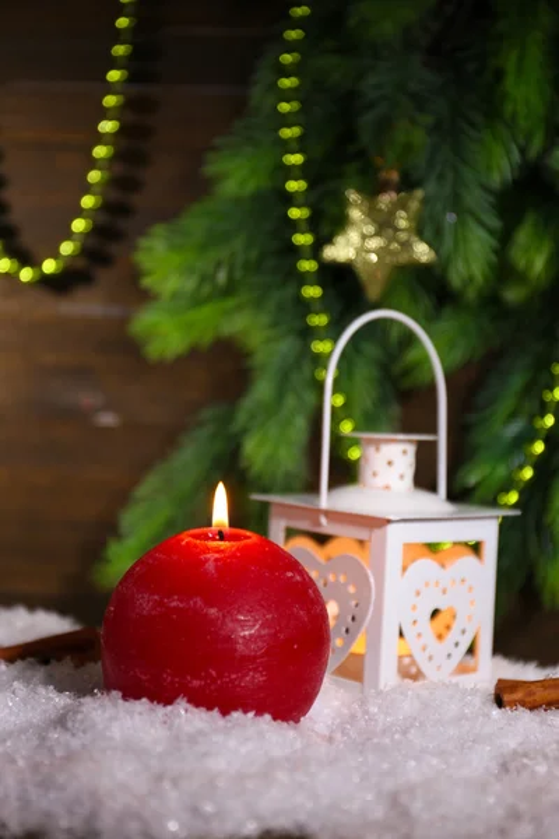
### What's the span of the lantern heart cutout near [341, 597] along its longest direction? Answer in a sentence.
It's about 1.9 inches long.

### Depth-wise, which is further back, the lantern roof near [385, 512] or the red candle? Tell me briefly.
The lantern roof, by depth.

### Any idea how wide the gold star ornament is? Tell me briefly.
Around 1.9 inches across.

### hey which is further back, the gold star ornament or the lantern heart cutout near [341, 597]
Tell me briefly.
Probably the gold star ornament.

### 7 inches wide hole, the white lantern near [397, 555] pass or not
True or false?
true

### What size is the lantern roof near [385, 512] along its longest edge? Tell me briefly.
4.2 inches.

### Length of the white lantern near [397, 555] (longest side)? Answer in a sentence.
It's about 5.6 inches long.

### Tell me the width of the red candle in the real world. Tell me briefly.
Close to 3.0 inches.

